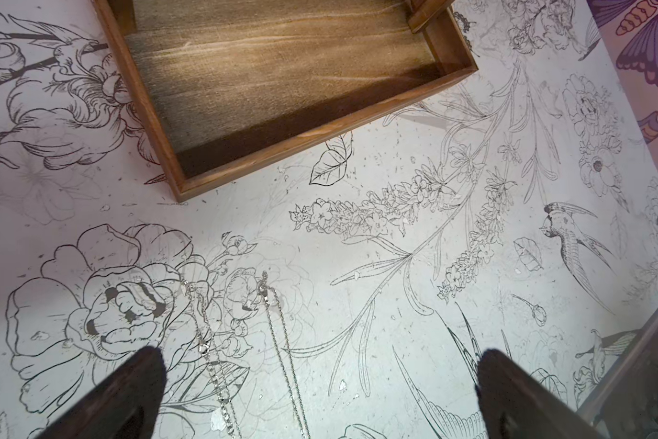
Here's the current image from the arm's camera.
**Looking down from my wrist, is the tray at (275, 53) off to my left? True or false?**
True

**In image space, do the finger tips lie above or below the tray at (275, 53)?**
Below

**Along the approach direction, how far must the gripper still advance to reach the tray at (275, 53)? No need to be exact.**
23 cm

